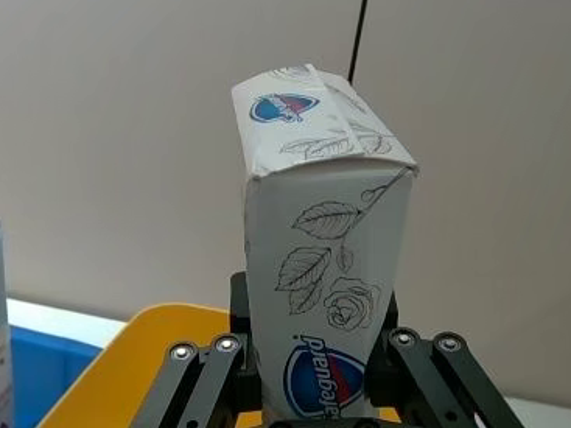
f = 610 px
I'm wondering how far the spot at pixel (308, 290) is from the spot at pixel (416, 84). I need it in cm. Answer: 39.6 cm
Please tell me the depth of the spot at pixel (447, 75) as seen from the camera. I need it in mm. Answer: 490 mm
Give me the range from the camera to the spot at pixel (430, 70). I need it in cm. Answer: 49.1 cm
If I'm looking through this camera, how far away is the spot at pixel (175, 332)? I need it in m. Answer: 0.431 m
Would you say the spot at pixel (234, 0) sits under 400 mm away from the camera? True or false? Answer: false
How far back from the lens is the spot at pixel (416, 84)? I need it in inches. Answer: 19.5 in
